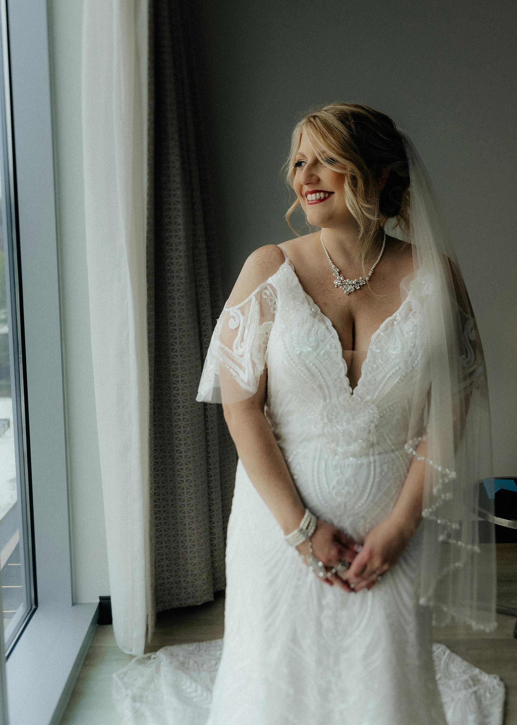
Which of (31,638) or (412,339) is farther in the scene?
(31,638)

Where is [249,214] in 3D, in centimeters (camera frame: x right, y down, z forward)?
(-4, -71, 296)

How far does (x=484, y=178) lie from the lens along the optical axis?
3008mm

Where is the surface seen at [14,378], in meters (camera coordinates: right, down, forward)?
(-0.86, 0.06, 2.18)

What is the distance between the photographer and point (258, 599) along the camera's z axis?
4.51ft

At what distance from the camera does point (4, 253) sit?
6.84 feet

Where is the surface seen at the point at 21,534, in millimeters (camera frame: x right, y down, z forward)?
(-857, 623, 2235)

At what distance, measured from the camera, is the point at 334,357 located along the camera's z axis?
1310 mm

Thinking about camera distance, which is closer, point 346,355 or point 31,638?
point 346,355

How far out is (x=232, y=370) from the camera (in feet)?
4.53

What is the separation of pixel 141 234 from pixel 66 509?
1.05m

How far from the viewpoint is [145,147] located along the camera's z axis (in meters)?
2.10

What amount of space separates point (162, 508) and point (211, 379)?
3.60 ft

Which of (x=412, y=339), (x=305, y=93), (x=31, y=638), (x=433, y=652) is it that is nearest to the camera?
(x=412, y=339)

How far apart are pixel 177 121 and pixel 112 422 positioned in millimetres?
1136

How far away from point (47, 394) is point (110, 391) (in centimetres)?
33

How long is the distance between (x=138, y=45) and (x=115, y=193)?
18.7 inches

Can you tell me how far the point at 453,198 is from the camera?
3.03 meters

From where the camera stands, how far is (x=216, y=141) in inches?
114

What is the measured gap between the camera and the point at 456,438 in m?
1.37

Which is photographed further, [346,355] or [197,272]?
[197,272]

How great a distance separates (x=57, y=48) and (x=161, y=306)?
0.95 metres

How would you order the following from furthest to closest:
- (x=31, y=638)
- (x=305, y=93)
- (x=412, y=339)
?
(x=305, y=93)
(x=31, y=638)
(x=412, y=339)
